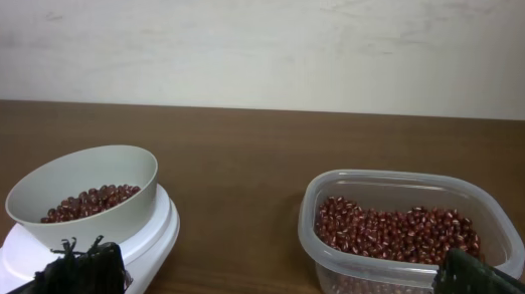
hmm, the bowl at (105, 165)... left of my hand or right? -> left
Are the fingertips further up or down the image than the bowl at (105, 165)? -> down
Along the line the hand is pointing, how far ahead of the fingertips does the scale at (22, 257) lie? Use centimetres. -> 13.6 cm
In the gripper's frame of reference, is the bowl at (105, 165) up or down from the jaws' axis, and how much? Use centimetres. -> down 9.2 cm
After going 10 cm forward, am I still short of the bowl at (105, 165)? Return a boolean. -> true
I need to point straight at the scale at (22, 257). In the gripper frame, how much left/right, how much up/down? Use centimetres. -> left 22.3 cm, down 13.1 cm
